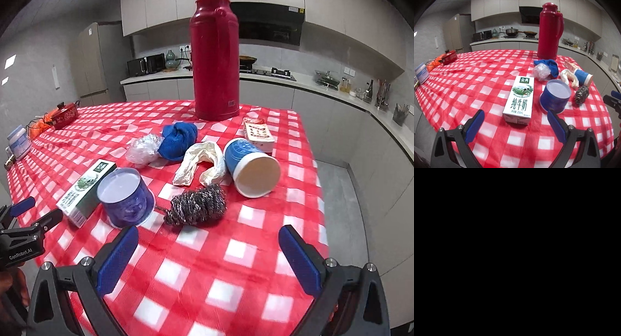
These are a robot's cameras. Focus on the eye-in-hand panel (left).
1. Camera distance of the steel scourer at (197, 205)? Use a full sentence.
The distance from the camera to the steel scourer at (197, 205) is 19.1 centimeters.
2. Which has the larger distance to the camera, the small red-and-white box at (258, 132) or the crumpled white paper at (217, 161)? Use a full sentence.
Between the small red-and-white box at (258, 132) and the crumpled white paper at (217, 161), the greater distance from the camera belongs to the small red-and-white box.
3. Would you say point (269, 268) or the tipped blue cup at (249, 169) is farther from the camera? Use a full sentence.
Between point (269, 268) and the tipped blue cup at (249, 169), the more distant from the lens is the tipped blue cup at (249, 169).
4. Tell me how far into the scene the tall red thermos at (216, 57) sits, measured from the camera. Use a full sentence.
The distance between the lens and the tall red thermos at (216, 57) is 33.3 centimeters.
5. Need the closer of point (170, 194) and the blue cloth at (179, 142) to the camera. Use a full sentence.
Depth-wise, of point (170, 194) and the blue cloth at (179, 142), the nearer is point (170, 194).
6. Does the gap between the lens and point (336, 187) exceed 60 centimeters?
yes
7. I'm trying to tell which is farther from the camera, point (295, 266) or point (144, 229). Use a full sentence.
Of the two, point (295, 266) and point (144, 229), the farther is point (144, 229).
